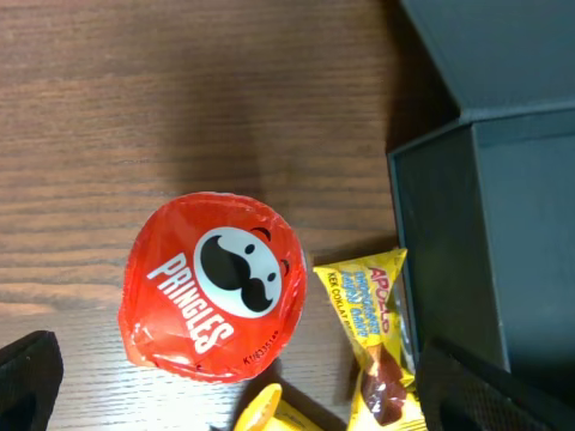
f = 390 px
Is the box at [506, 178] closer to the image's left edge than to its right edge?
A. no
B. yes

A

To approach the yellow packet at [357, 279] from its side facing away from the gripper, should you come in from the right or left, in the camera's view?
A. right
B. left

A

